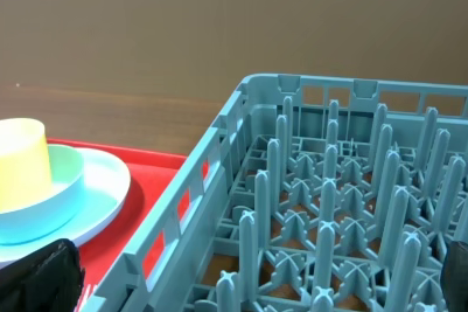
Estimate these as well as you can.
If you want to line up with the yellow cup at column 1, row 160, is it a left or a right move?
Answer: Pretty sure it's left.
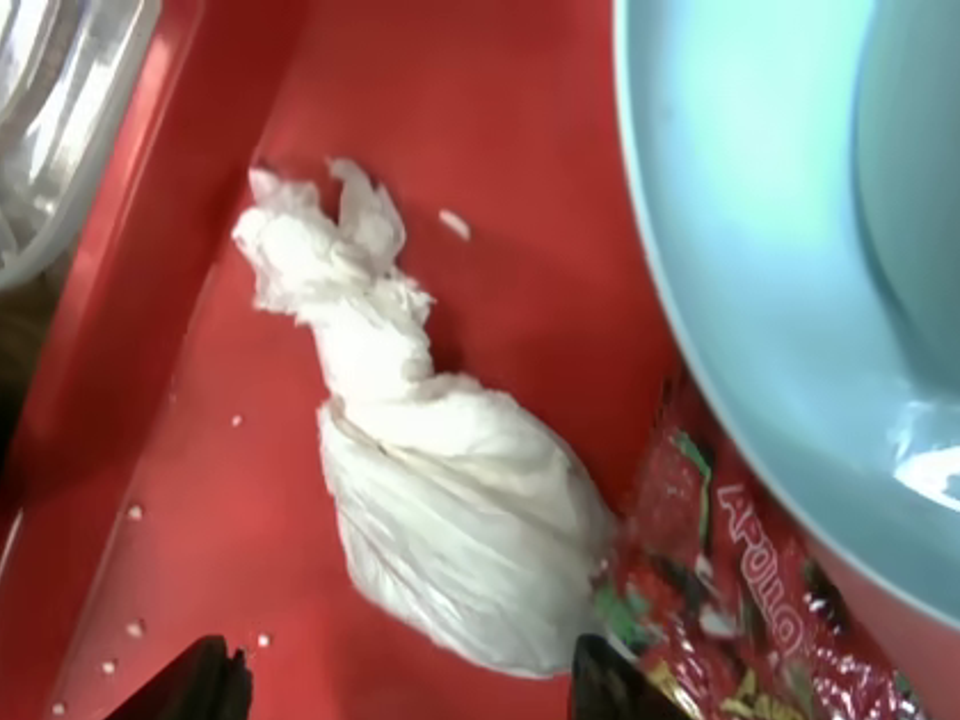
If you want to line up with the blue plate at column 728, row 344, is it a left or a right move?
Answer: Pretty sure it's right.
